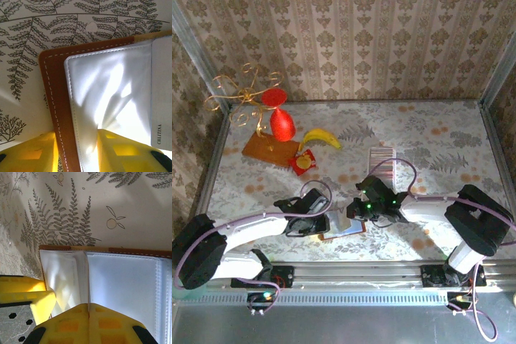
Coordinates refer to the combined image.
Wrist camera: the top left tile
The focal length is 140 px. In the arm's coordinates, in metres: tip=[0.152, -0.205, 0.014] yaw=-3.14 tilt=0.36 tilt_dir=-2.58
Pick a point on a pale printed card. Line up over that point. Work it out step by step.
Pale printed card: at (170, 93)
Spot straight below the gripper: (77, 137)
Gap right in the image ≈ 0.065 m
Gap up in the image ≈ 0.027 m
Image right, in the arm's axes = (cos(yaw), sin(yaw)) = (cos(-3.14), sin(-3.14)) = (-1.000, -0.002)
Image up, in the arm's axes = (-sin(yaw), cos(yaw)) = (0.002, -1.000)
Move = gap right × image right + gap up × image up = 0.065 × (-1.000, -0.002) + 0.027 × (0.002, -1.000) = (-0.065, -0.027) m
Target = tip + move = (0.152, -0.205) + (-0.065, -0.027) = (0.087, -0.232) m
Length of the move = √((-0.065)² + (-0.027)²) = 0.070 m
Already lined up (within 0.02 m)? 0.070 ≥ 0.02, so no
